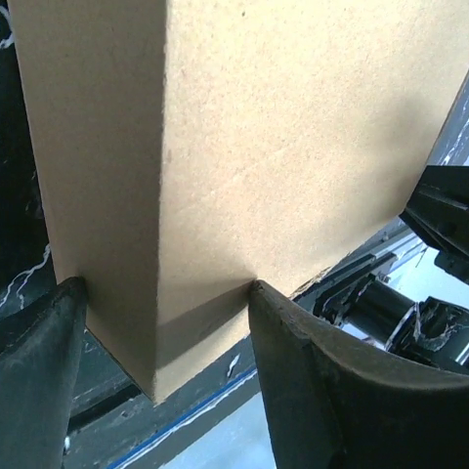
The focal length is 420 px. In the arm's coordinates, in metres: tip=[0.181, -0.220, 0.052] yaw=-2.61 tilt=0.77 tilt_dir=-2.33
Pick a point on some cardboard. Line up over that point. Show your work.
Cardboard: at (236, 119)
Spot straight below the gripper: (166, 288)
Offset right in the picture ≈ -0.001 m
Offset up in the picture ≈ 0.070 m
Picture right, in the arm's axes = (cos(yaw), sin(yaw)) = (cos(-2.61), sin(-2.61)) = (-0.862, -0.507)
Picture up, in the arm's axes = (-sin(yaw), cos(yaw)) = (0.507, -0.862)
Move = offset right × picture right + offset up × picture up = -0.001 × (-0.862, -0.507) + 0.070 × (0.507, -0.862) = (0.036, -0.060) m
Target = tip + move = (0.181, -0.220) + (0.036, -0.060) = (0.217, -0.280) m
Length of the move = √(0.036² + (-0.060)²) = 0.070 m
Lined up to begin with (within 0.02 m)? 0.070 ≥ 0.02, so no
